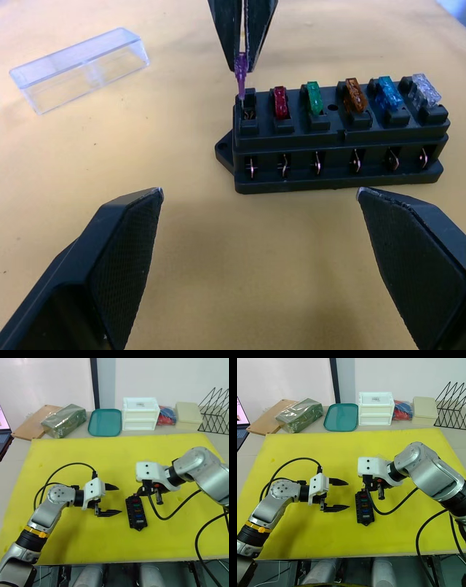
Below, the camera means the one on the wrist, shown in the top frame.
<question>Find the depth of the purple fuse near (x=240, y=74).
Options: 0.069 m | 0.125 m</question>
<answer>0.125 m</answer>
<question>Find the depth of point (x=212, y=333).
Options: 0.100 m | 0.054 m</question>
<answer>0.100 m</answer>
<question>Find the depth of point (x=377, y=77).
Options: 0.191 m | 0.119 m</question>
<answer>0.191 m</answer>
